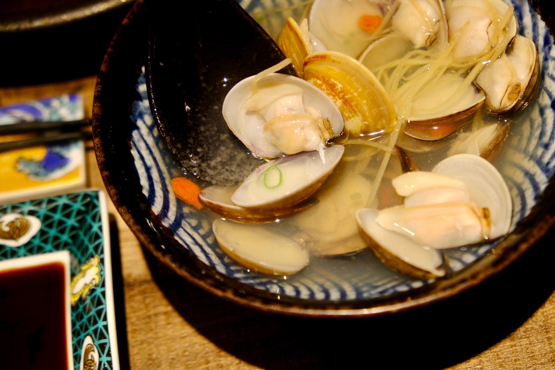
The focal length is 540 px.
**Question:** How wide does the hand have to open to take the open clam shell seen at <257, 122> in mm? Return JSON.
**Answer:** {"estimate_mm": 38}

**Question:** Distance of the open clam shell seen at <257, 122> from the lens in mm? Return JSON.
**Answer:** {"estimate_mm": 190}

